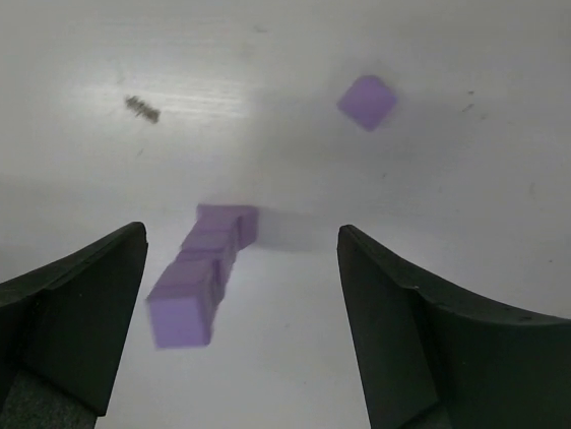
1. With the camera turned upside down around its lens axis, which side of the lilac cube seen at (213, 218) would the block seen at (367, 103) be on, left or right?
left
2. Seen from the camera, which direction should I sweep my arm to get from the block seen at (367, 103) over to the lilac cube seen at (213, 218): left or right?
left
